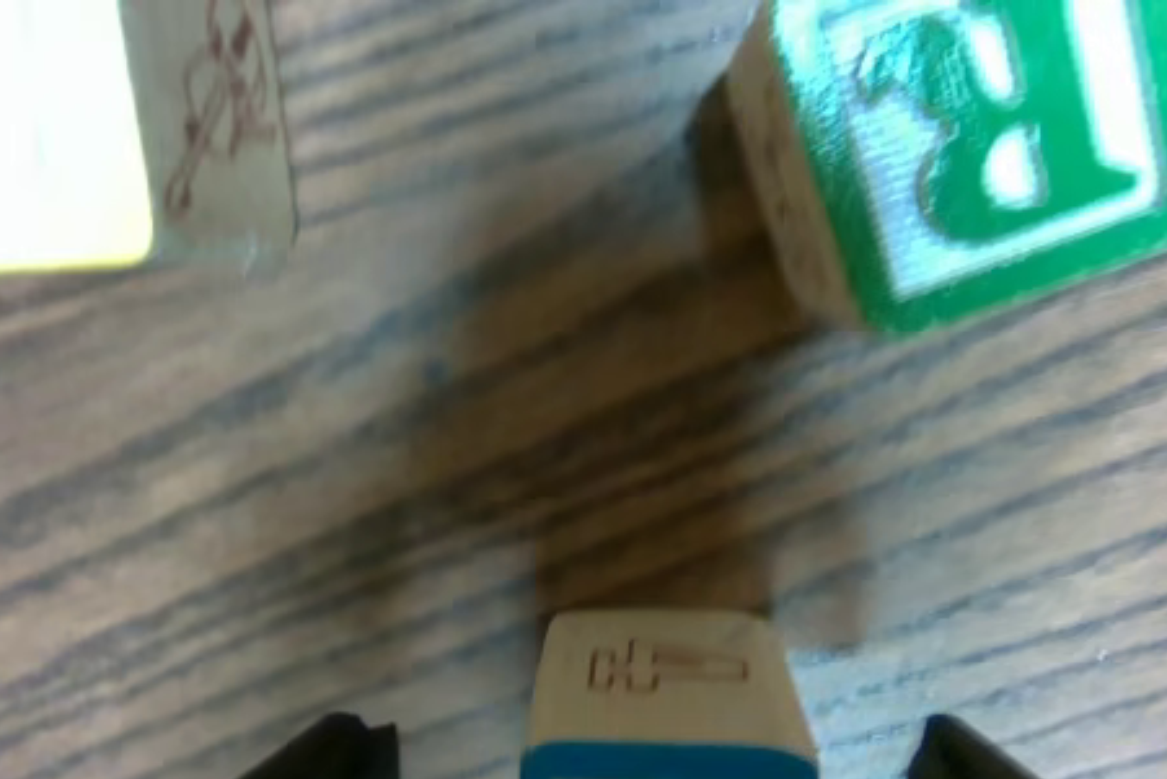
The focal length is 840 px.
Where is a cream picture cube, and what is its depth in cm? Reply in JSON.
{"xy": [34, 133], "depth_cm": 6.6}
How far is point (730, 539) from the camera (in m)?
0.11
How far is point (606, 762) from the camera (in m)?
0.08
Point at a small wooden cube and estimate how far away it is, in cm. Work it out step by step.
Pixel: (666, 767)
Edge pixels: (523, 771), (816, 771)
Size in the image = 816 − 523 = 293 px
True size ≈ 2.8 cm
Distance = focal length × true size / size in the image = 840 × 2.8 / 293 = 8.0 cm
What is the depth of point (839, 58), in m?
0.06
